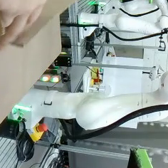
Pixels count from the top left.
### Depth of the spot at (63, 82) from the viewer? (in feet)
8.5 feet.

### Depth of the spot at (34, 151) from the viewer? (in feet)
4.5 feet.

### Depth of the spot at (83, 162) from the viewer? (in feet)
11.3 feet.

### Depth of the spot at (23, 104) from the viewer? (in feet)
3.3 feet.

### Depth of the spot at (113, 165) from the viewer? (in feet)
11.1 feet.

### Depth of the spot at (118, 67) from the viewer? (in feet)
6.5 feet.

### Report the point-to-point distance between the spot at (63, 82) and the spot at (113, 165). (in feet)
5.0 feet.

